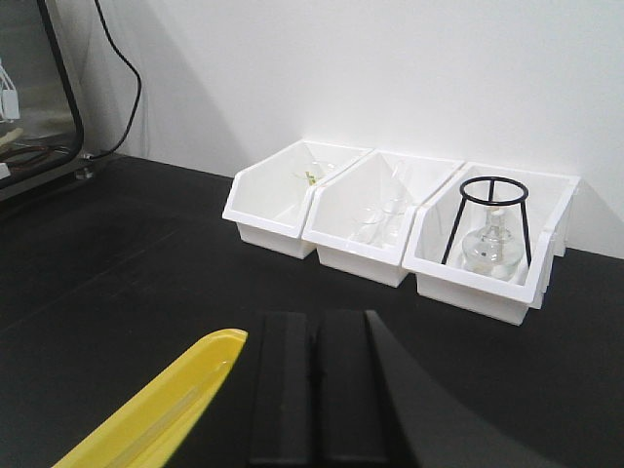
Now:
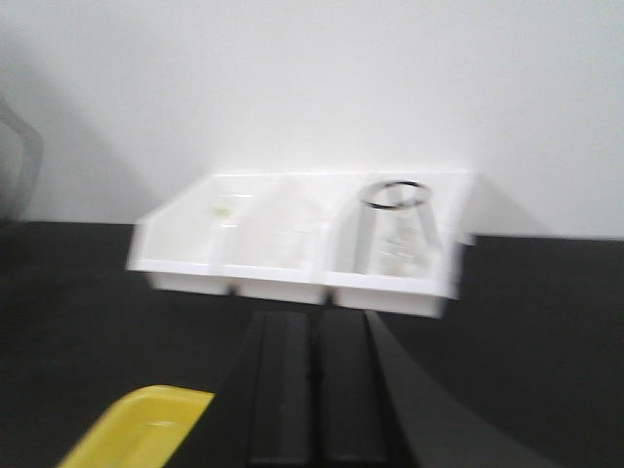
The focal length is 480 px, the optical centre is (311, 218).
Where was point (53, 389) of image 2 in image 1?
[142, 314]
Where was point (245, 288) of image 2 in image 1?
[324, 256]
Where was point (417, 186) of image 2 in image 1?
[514, 185]
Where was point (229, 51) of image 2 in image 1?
[345, 21]
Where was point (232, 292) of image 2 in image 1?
[311, 257]
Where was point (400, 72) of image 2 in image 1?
[519, 65]
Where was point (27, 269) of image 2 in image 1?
[125, 201]
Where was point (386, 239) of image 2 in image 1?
[472, 234]
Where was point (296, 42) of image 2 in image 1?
[415, 20]
